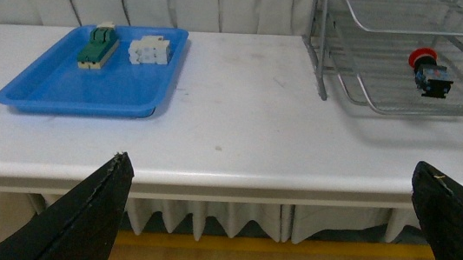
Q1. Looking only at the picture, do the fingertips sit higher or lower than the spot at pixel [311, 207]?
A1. Higher.

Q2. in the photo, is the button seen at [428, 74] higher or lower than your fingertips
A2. Higher.

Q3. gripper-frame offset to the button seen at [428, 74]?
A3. Right: 0.248 m / down: 0.146 m / forward: 0.324 m.

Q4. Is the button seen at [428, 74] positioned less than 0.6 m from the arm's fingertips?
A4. Yes.

